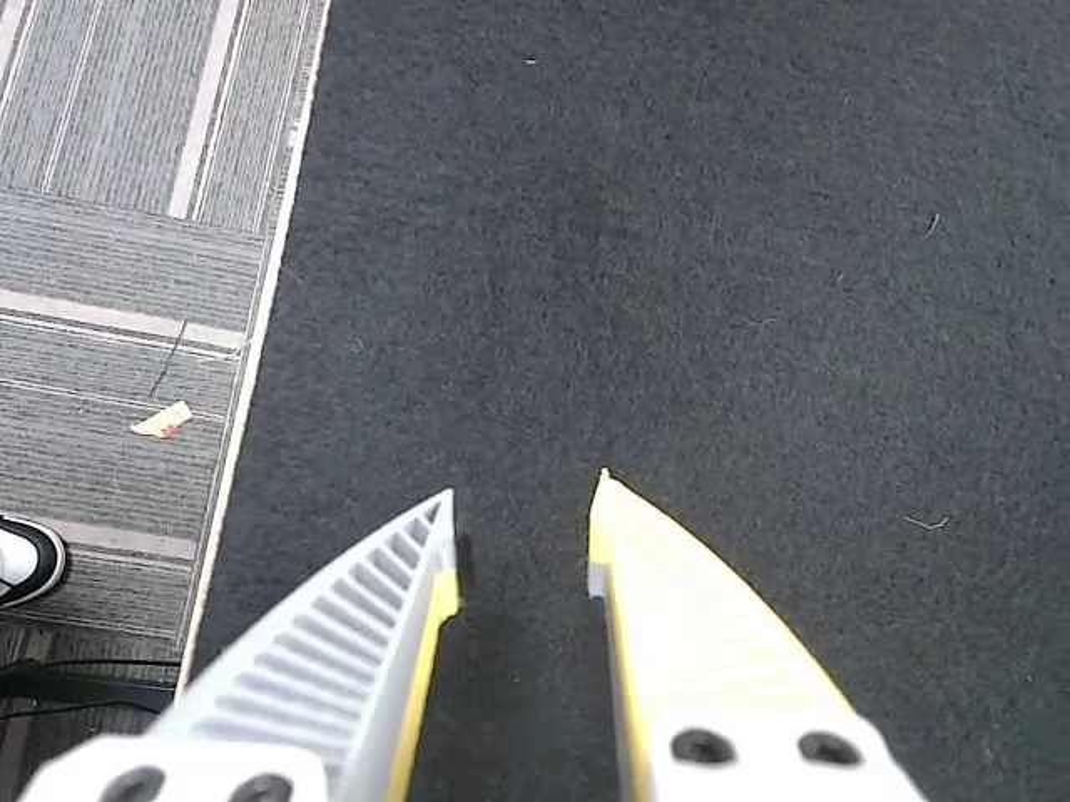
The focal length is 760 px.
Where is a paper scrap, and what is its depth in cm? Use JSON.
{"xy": [161, 423], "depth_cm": 88.6}
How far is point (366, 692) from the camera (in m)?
0.087
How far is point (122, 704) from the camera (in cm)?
81.6
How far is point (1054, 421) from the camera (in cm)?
18.6
